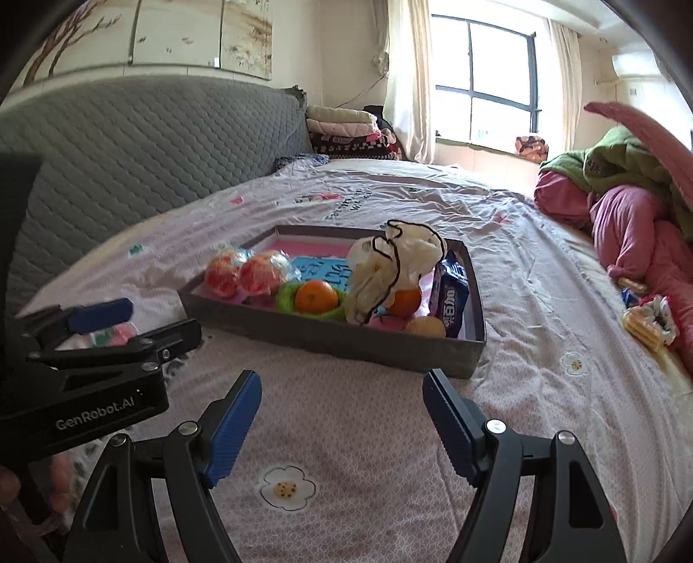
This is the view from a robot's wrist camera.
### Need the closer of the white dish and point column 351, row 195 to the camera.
no white dish visible

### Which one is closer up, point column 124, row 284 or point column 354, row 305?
point column 354, row 305

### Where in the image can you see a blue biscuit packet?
column 451, row 299

